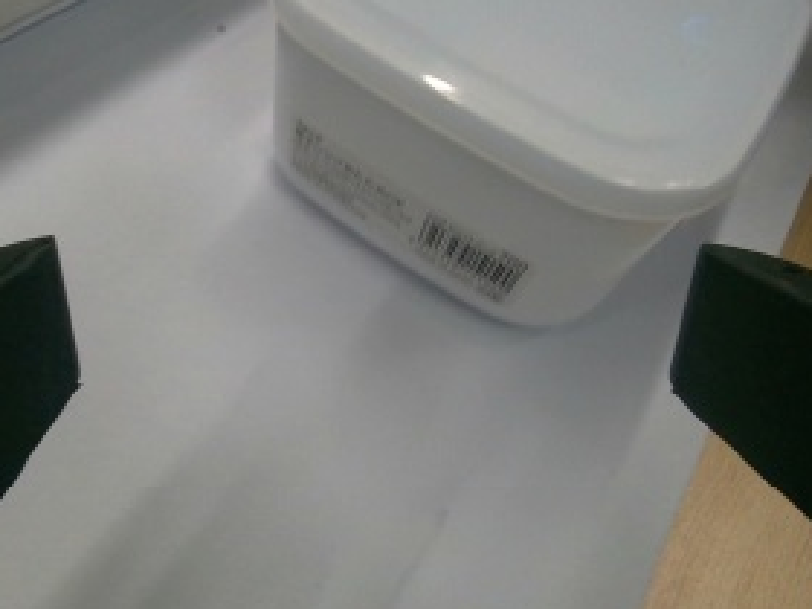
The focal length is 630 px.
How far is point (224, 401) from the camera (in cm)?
14.8
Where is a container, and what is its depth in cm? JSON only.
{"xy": [543, 91], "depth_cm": 13.2}
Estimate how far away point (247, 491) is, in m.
0.14
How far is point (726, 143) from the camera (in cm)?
12.8
